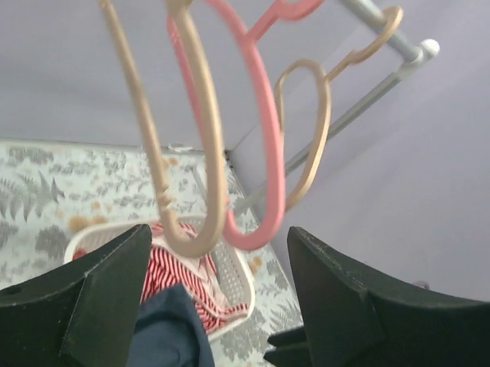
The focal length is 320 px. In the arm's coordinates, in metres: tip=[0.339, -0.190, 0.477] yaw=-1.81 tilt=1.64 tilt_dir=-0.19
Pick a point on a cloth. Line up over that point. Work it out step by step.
Cloth: at (170, 351)
Where the gripper would land: below the image
Error right in the image ≈ 0.180 m
Error up in the image ≈ 0.082 m
Image right, in the arm's axes = (cos(yaw), sin(yaw)) = (cos(-1.81), sin(-1.81)) = (-0.237, -0.972)
Image up, in the arm's axes = (-sin(yaw), cos(yaw)) = (0.972, -0.237)
Move = error right × image right + error up × image up = 0.180 × (-0.237, -0.972) + 0.082 × (0.972, -0.237) = (0.037, -0.194) m
Goal = tip + move = (0.339, -0.190) + (0.037, -0.194) = (0.376, -0.384) m
Distance to move = √(0.037² + (-0.194)²) = 0.197 m
Lined up already (within 0.02 m)? 0.197 ≥ 0.02, so no
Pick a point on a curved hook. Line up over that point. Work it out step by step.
Curved hook: at (394, 12)
Where the gripper would land: below the image
Error right in the image ≈ 0.168 m
Error up in the image ≈ 0.337 m
Image right, in the arm's axes = (cos(yaw), sin(yaw)) = (cos(-1.81), sin(-1.81)) = (-0.237, -0.972)
Image up, in the arm's axes = (-sin(yaw), cos(yaw)) = (0.972, -0.237)
Move = error right × image right + error up × image up = 0.168 × (-0.237, -0.972) + 0.337 × (0.972, -0.237) = (0.288, -0.243) m
Goal = tip + move = (0.339, -0.190) + (0.288, -0.243) = (0.627, -0.433) m
Distance to move = √(0.288² + (-0.243)²) = 0.377 m
Lined up already (within 0.02 m)? 0.377 ≥ 0.02, so no
